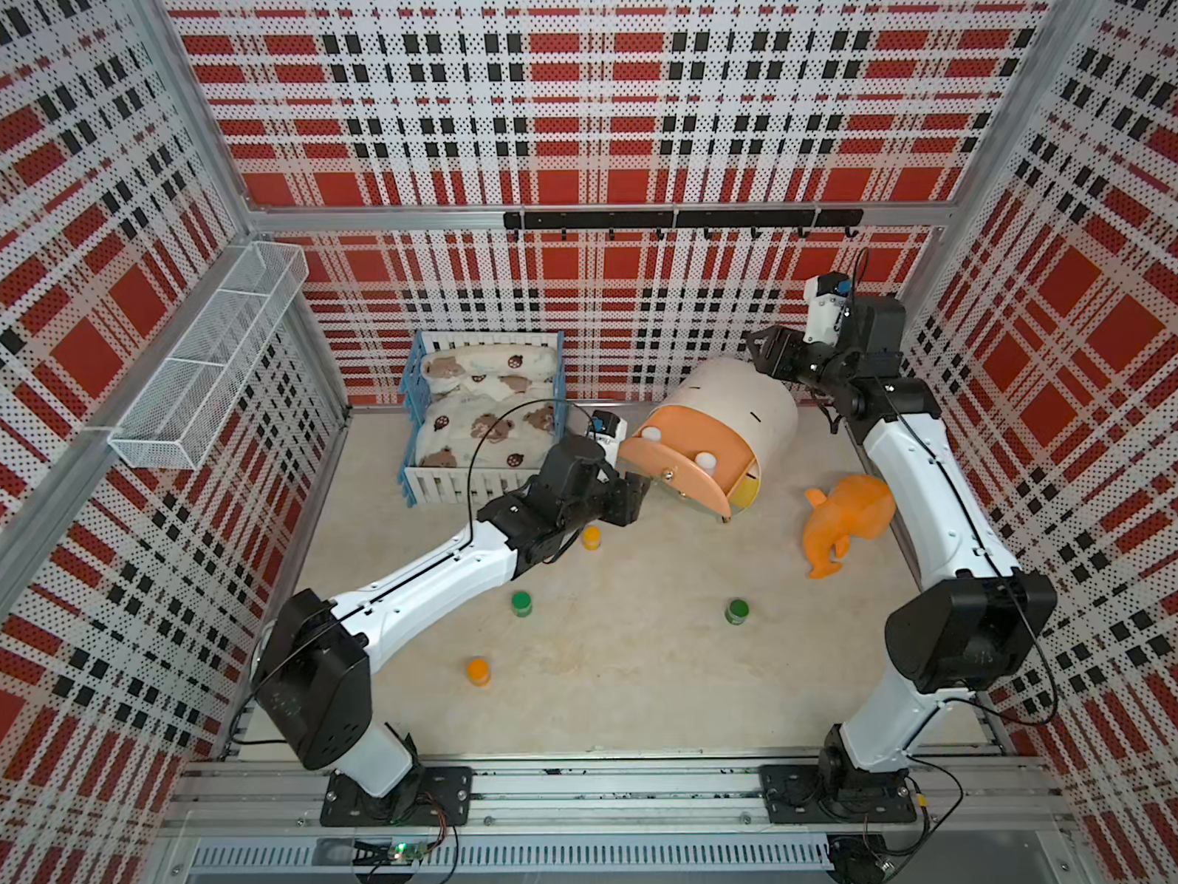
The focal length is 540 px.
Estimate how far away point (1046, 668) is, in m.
0.77
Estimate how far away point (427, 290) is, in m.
1.07
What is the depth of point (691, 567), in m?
0.99
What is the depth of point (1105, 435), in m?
0.68
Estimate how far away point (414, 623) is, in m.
0.49
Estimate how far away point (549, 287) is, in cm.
105.7
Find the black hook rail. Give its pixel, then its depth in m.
(515, 222), 0.898 m
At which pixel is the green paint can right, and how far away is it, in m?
(738, 613), 0.897 m
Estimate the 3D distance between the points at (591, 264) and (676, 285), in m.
0.17
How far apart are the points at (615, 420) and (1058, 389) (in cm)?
61.7
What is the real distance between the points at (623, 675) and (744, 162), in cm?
84.3
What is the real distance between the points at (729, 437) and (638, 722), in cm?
46.4
